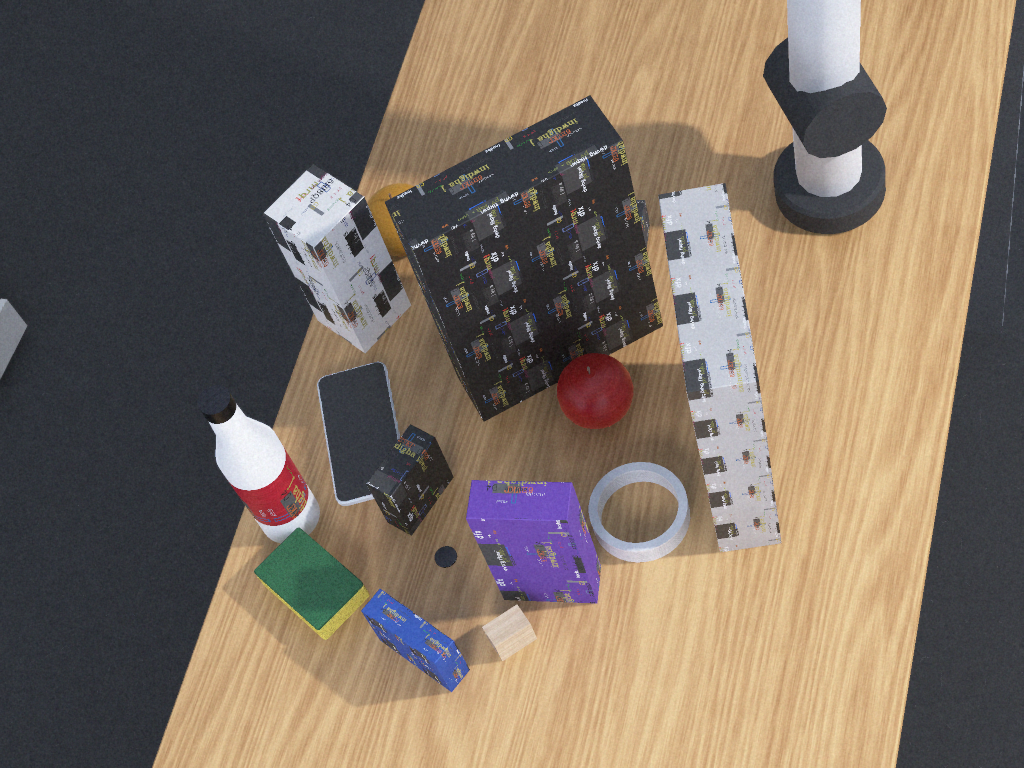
### Is the block at column 509, row 632 more than 0.06 meters in width? Return JSON.
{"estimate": false}

### Is the box at column 720, row 366 small enough across to fit a 0.02 meters opening? Return JSON.
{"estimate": false}

### camera to the box at column 720, row 366 distance pls
Give it in meters. No need to be exact. Return JSON.
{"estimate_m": 1.4}

